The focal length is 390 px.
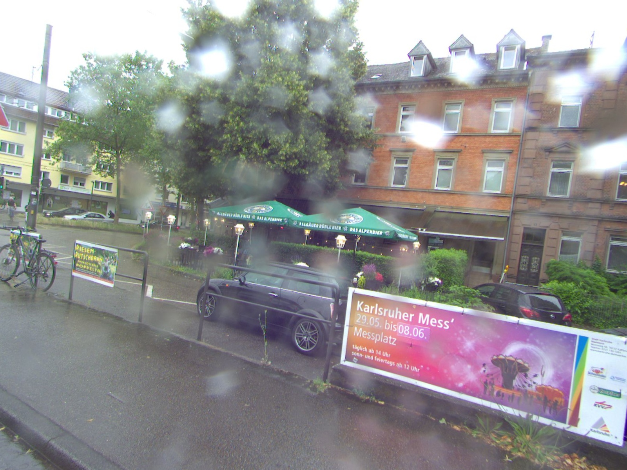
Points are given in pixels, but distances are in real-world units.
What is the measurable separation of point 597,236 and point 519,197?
4156 millimetres

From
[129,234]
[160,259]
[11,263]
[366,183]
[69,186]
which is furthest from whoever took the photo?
[69,186]

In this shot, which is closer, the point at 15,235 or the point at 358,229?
the point at 15,235

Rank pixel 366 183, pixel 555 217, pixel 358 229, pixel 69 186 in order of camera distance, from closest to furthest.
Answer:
pixel 358 229
pixel 555 217
pixel 366 183
pixel 69 186

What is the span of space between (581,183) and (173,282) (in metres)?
21.1

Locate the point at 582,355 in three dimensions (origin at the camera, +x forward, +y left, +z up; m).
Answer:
(3.16, -2.16, -0.93)

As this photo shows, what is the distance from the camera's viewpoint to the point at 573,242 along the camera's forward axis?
71.6 feet

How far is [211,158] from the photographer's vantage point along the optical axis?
22123mm

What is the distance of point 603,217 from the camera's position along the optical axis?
20.6 m

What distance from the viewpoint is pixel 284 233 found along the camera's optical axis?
29.4 metres

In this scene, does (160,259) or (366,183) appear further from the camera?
(366,183)

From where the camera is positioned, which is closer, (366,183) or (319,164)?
(319,164)

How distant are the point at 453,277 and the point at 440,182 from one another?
9264 millimetres

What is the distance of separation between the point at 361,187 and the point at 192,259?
13.8 m

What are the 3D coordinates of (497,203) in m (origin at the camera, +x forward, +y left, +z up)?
(23.04, -10.72, 1.75)

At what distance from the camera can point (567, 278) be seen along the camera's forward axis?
1609 cm

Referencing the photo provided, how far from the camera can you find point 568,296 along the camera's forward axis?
15111 mm

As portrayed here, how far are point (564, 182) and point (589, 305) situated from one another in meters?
9.69

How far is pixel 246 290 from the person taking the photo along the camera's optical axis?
7337mm

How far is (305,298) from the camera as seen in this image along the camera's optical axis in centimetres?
675

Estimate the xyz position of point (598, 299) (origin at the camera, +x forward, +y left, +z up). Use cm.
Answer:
(1542, -1109, -244)

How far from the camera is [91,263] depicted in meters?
6.43

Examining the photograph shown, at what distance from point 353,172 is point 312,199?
13.6ft
